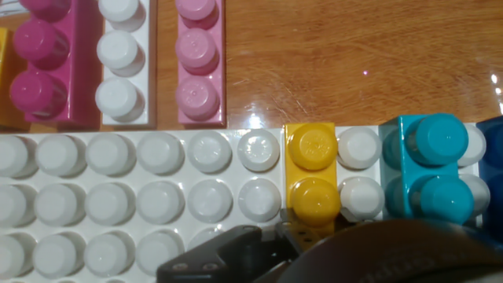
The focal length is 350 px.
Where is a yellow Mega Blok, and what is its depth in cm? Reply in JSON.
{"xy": [313, 200], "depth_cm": 18.2}
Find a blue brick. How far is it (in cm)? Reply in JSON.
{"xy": [425, 138], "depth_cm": 18.3}
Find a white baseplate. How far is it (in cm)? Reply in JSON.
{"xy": [236, 175], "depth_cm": 23.2}
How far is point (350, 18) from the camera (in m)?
0.27
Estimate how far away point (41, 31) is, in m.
0.21
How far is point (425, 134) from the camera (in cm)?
18.3
